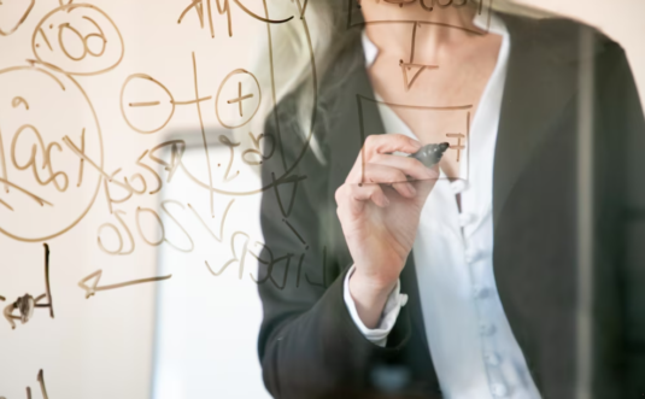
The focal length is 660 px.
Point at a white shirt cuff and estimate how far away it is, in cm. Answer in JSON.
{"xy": [385, 316], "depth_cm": 54.3}
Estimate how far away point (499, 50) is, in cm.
56.3
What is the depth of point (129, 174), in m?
0.541
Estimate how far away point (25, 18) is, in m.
0.541
